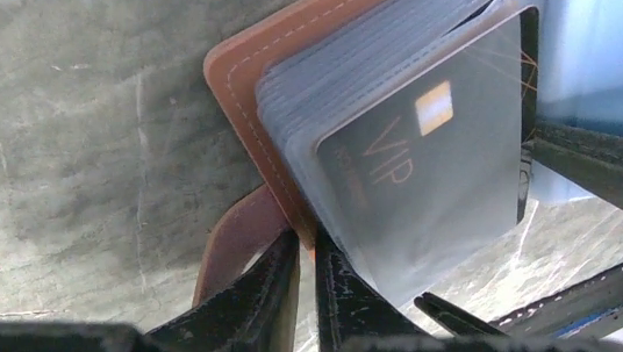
[request] 5 centimetres — is the point at (269, 112) closer than that to the camera? Answer yes or no.
[reply] No
[request] How far from the camera would you say the point at (116, 285) is? Roughly is fine. Reply in plain English.
[reply] About 13 centimetres from the camera.
[request] Give the depth of the point at (420, 27) relative to the camera. Roughly is fine. Reply in plain English.
[reply] Roughly 10 centimetres.
[request] What depth does the camera see the point at (59, 285) at? Roughly is fine. Reply in plain English.
[reply] Depth: 12 centimetres.
[request] Need depth of the point at (205, 143) from the camera. Roughly is fine. Reply in plain English.
[reply] It's roughly 11 centimetres from the lens.
[request] From the camera, how far is the point at (443, 24)? Roughly is fine. Reply in plain English.
[reply] The depth is 10 centimetres.
